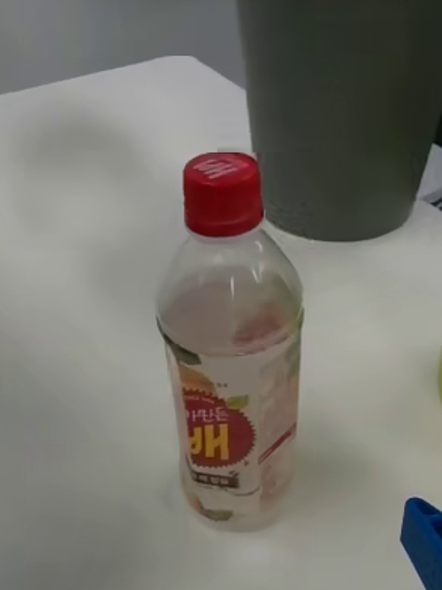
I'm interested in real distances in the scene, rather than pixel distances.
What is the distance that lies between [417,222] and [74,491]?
1.365 feet

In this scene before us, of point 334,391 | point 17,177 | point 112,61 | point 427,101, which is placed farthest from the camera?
point 112,61

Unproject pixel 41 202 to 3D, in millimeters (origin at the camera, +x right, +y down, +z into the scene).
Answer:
(-202, -103, 669)

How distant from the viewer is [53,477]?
1.211 feet

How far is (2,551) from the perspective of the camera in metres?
0.33

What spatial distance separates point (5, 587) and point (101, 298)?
0.881 feet

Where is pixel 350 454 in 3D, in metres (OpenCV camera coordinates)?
(0.083, 0.103, 0.378)

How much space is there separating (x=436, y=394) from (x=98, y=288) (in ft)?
0.97

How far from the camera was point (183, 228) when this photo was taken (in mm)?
610

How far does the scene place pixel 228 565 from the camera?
32.0 centimetres

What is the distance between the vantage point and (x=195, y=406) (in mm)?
279

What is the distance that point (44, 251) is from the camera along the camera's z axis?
1.936 feet

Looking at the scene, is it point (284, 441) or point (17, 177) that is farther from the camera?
point (17, 177)

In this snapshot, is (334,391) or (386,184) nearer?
(334,391)

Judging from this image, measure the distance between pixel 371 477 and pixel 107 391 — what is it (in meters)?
0.19

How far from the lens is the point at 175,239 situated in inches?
23.41

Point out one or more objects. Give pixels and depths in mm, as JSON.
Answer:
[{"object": "bottle", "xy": [230, 344], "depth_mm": 250}]

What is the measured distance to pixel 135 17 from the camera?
1.83m
